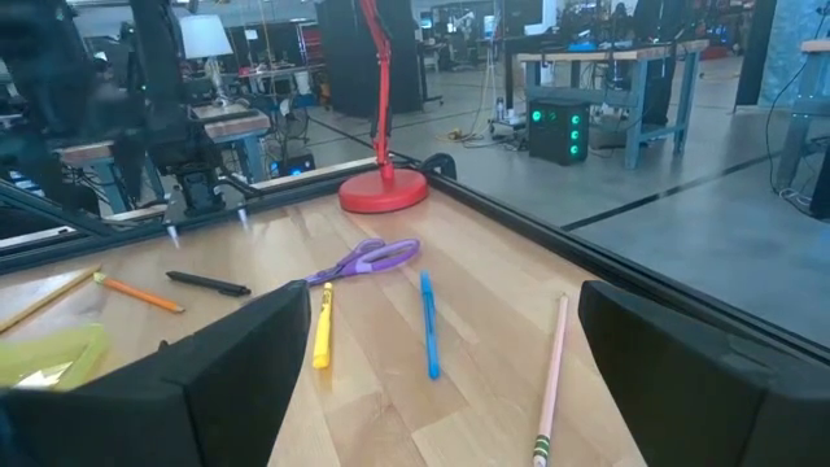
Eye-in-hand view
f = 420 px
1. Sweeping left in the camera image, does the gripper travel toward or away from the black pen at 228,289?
toward
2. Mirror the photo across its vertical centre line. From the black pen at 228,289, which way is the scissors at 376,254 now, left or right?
left
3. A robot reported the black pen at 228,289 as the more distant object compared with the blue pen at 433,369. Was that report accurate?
yes
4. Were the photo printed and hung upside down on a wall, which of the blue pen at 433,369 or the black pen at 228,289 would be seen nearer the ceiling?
the blue pen
